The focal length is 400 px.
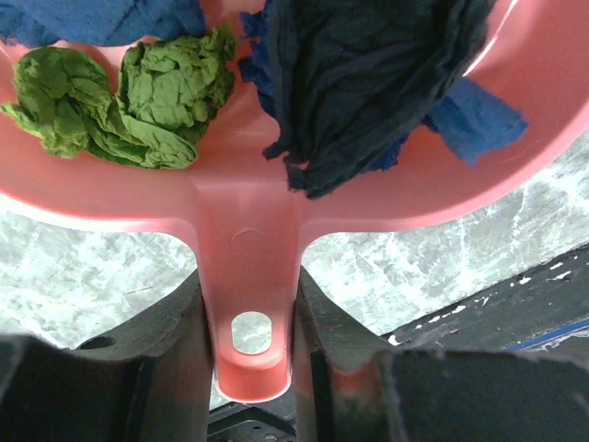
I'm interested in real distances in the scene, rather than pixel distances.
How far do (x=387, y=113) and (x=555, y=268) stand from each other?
18.1cm

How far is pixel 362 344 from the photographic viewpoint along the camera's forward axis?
76 mm

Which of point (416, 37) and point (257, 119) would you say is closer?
point (416, 37)

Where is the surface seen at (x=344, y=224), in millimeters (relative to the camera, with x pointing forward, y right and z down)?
(97, 12, 1)

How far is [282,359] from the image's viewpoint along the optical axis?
121mm

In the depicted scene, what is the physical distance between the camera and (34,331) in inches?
9.35

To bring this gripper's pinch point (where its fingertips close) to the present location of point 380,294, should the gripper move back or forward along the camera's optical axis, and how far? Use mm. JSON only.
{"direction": "forward", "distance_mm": 75}

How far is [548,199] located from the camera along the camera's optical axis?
18.2 centimetres

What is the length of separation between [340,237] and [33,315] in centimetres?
18.8

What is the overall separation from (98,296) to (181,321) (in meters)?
0.157

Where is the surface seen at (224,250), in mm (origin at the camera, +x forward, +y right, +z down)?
(106, -19, 8)

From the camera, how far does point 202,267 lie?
0.348 ft

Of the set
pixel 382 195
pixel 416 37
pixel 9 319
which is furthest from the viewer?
pixel 9 319

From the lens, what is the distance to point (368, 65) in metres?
0.080

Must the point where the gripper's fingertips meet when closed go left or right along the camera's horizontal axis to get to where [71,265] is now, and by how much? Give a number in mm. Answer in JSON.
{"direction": "left", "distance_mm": 102}

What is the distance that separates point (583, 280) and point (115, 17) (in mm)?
248

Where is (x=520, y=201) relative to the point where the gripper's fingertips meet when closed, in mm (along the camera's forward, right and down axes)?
(34, 115, -27)

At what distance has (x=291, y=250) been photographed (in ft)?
0.354

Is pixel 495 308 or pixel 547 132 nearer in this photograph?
pixel 547 132

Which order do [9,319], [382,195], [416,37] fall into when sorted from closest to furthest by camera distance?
[416,37]
[382,195]
[9,319]

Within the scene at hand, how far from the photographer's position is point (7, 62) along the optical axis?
0.095 meters

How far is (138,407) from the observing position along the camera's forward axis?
56 millimetres

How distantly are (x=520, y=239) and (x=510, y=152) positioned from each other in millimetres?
131

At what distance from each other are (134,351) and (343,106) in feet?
0.202

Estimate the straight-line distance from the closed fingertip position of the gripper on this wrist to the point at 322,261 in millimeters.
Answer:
62

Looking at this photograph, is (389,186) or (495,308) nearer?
(389,186)

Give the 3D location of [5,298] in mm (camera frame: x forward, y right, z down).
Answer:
(216, -165, 44)
